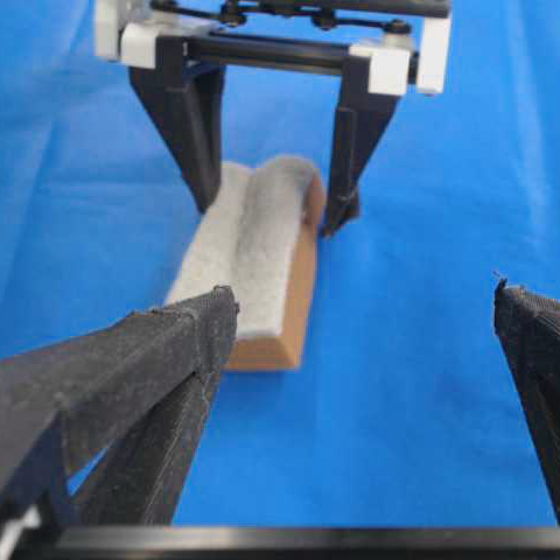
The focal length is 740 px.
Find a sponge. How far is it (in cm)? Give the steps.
Location: (253, 245)
Opposite edges: (188, 250), (314, 271)
Size in the image = √((314 - 188)² + (271 - 250)²) = 128 px
True size ≈ 5.9 cm
Distance = focal length × true size / size in the image = 740 × 5.9 / 128 = 34.1 cm
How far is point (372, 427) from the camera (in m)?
0.313
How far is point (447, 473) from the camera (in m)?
0.300
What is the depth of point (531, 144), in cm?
39.6
